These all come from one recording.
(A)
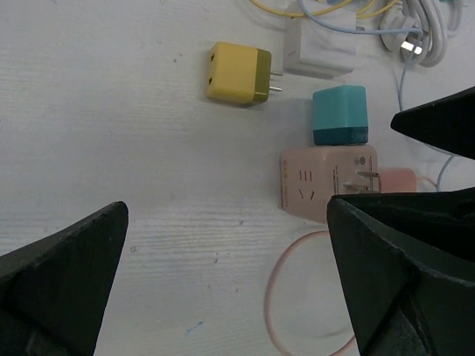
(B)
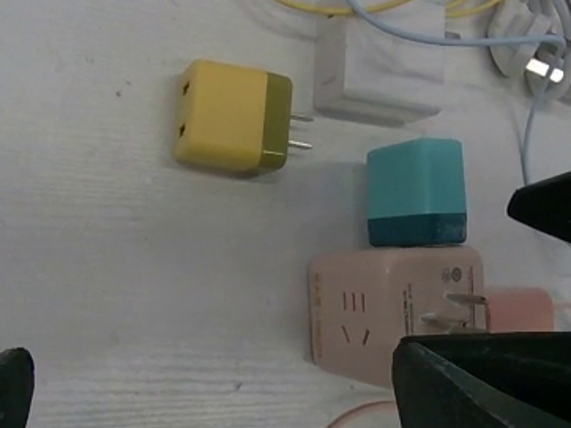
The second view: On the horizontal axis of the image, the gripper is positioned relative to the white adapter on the left.
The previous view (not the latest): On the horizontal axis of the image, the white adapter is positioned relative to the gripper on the right.
